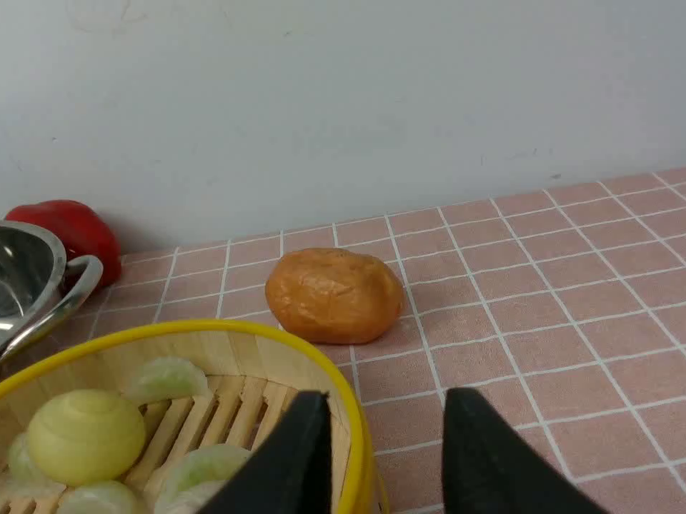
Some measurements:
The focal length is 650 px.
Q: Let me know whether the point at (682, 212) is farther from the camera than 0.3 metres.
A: yes
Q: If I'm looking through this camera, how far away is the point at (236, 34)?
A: ~0.511 metres
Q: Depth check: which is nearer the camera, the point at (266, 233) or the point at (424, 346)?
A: the point at (424, 346)
